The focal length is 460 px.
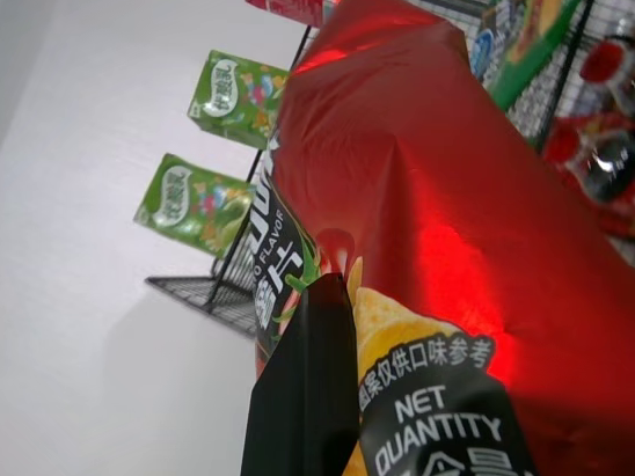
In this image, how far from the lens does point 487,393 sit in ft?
0.198

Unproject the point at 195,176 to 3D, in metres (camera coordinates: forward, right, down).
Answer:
(0.576, -0.154, -0.078)

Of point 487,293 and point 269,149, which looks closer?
point 487,293

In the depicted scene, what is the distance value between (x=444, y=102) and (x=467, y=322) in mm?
53

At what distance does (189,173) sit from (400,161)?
534 millimetres

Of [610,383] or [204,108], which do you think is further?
[204,108]

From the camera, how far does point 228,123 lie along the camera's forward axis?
0.543m

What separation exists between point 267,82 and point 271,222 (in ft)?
1.446

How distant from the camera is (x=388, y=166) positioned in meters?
0.085

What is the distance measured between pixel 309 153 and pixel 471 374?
79 millimetres

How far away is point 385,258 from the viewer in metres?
0.073

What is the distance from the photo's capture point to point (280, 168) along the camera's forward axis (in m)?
0.137

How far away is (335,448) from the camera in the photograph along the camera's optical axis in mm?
63

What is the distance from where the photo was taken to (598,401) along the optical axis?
0.058 metres

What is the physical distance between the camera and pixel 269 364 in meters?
0.078

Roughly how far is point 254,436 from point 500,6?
42.3cm

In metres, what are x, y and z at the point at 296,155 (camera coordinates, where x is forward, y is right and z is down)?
(0.132, -0.006, -0.024)

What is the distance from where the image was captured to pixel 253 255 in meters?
0.141

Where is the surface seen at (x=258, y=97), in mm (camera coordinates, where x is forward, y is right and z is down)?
(536, -68, -164)

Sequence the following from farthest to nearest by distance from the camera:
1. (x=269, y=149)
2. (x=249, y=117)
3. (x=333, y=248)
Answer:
(x=249, y=117)
(x=269, y=149)
(x=333, y=248)

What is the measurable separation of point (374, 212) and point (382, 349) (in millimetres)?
26

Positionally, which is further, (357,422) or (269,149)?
(269,149)

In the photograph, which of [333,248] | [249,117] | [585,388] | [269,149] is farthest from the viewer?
[249,117]
